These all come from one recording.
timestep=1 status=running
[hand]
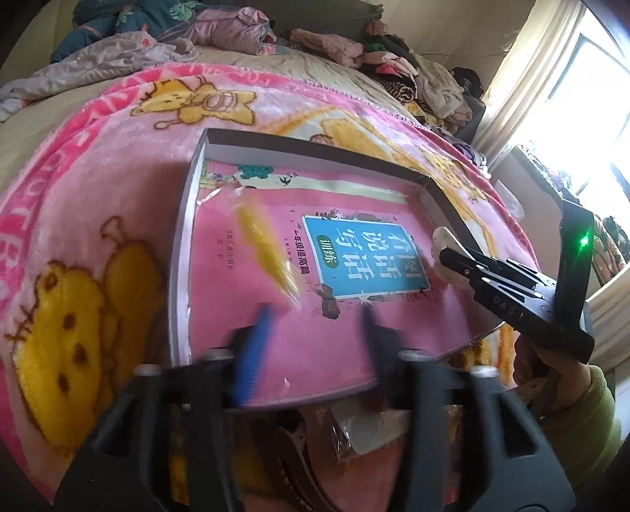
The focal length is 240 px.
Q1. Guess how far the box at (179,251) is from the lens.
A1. 12.3 cm

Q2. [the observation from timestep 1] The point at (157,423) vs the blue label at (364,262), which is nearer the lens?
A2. the point at (157,423)

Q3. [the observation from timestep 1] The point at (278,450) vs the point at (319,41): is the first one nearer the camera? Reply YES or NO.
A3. YES

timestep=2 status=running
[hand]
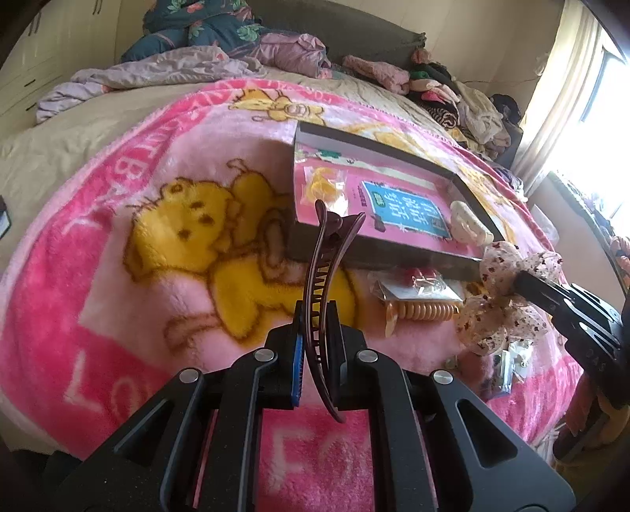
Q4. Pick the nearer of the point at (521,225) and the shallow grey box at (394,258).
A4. the shallow grey box at (394,258)

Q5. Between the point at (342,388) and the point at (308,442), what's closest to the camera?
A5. the point at (342,388)

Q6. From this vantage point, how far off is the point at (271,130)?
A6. 35.3 cm

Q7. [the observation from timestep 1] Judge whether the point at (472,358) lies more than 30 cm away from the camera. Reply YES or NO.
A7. NO

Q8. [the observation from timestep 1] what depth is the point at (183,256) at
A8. 13.1 cm

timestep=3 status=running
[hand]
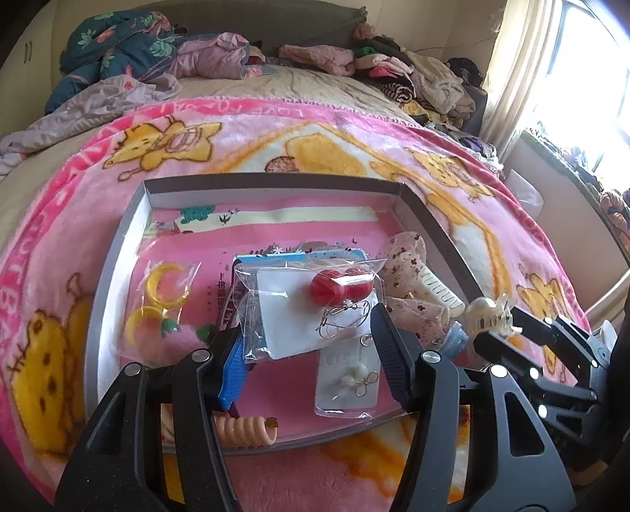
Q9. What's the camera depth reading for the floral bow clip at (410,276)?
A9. 16.6 cm

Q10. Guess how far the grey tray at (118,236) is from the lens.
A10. 14.9 cm

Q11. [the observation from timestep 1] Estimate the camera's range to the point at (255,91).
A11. 38.6 cm

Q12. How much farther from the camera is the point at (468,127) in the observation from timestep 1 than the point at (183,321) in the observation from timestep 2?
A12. 128.8 cm

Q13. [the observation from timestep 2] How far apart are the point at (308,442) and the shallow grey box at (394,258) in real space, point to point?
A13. 15.8 cm

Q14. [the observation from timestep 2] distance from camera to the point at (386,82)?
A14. 128.9 cm

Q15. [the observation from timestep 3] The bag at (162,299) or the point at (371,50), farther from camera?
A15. the point at (371,50)

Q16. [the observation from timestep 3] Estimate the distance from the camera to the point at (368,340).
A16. 14.0 cm

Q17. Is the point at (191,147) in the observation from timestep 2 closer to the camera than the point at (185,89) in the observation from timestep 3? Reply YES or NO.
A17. YES

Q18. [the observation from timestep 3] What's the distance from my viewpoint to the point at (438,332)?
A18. 14.8 cm

